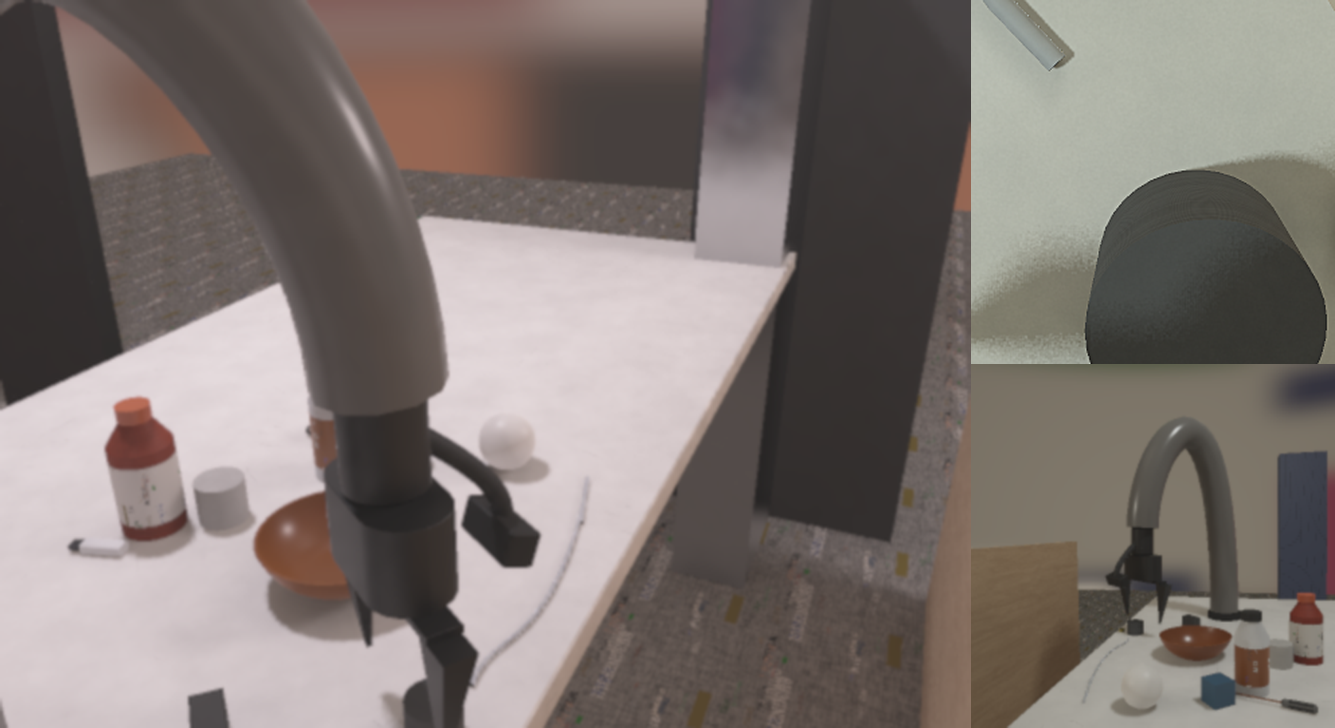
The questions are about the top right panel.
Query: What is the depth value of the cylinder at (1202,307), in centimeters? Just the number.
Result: 9.7
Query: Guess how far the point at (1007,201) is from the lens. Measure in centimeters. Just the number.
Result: 12.3
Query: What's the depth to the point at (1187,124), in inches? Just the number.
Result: 4.7
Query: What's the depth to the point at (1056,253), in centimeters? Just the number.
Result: 12.6
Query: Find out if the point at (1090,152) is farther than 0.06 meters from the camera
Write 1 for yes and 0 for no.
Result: 1
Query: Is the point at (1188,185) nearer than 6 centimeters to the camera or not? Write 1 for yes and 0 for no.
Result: 0
